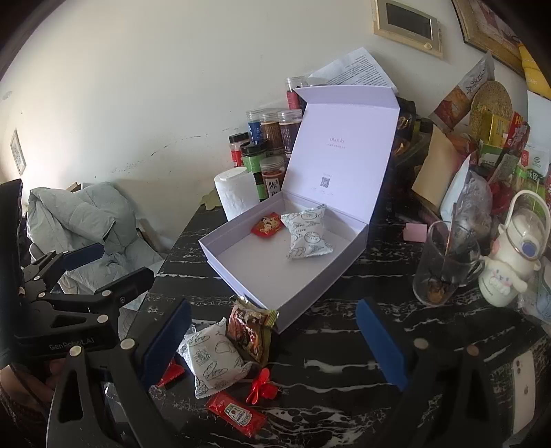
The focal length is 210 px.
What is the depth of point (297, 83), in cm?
44.2
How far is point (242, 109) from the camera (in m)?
0.552
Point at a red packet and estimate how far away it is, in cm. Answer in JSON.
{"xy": [224, 403], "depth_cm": 20.5}
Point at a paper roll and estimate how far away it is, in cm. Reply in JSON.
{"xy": [236, 187], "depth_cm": 42.6}
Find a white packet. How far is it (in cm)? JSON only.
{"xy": [305, 226], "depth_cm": 37.2}
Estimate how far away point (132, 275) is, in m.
0.128
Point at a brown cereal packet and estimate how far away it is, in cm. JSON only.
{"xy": [251, 324], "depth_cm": 24.3}
